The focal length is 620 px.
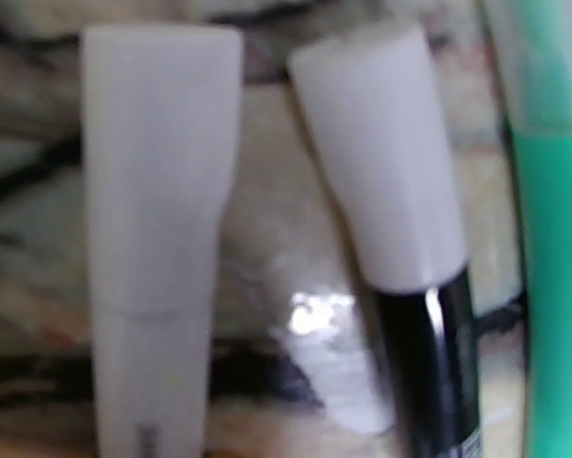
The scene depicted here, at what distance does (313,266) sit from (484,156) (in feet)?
0.100

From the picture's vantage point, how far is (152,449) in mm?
73

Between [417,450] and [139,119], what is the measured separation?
0.066 metres

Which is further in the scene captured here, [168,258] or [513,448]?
[513,448]

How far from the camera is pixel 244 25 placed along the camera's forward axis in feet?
0.236

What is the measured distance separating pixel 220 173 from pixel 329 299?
0.033 m

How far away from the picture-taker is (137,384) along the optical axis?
0.225 ft

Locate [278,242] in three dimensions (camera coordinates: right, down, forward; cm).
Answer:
(-0.1, 0.2, 8.4)

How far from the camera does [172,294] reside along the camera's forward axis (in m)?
0.065

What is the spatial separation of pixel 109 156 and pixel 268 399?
5.1 centimetres

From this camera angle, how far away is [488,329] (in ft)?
0.331

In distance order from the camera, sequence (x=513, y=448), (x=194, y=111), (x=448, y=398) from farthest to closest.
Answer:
1. (x=513, y=448)
2. (x=448, y=398)
3. (x=194, y=111)

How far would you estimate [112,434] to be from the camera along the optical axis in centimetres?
7.2

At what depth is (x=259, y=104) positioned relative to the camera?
0.076m

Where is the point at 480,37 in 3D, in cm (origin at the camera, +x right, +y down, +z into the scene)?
(2.9, -2.6, 8.1)

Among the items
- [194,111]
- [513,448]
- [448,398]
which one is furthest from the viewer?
[513,448]

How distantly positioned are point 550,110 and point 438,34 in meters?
0.019

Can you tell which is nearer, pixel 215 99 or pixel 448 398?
pixel 215 99

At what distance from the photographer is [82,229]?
0.076 m

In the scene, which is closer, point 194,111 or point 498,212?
point 194,111

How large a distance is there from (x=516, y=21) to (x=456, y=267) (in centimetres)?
3.3

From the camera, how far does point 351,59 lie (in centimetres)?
6.3

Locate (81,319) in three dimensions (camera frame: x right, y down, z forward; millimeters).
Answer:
(-28, 13, 81)
